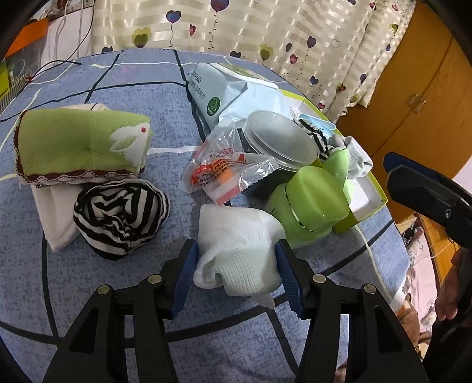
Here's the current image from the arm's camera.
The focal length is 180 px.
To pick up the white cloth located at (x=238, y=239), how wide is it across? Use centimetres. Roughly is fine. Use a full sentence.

A grasp on the white cloth located at (x=238, y=239) requires a jaw opening of about 5 centimetres.

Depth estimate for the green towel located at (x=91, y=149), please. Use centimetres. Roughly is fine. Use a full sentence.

The depth of the green towel located at (x=91, y=149) is 9 centimetres.

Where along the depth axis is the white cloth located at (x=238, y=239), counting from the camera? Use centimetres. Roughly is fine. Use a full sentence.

The estimated depth of the white cloth located at (x=238, y=239) from the camera is 10 centimetres.

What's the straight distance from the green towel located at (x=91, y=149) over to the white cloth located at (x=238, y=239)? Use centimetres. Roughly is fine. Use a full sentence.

Between the green towel located at (x=91, y=149) and the white cloth located at (x=238, y=239), the distance is 12 centimetres.

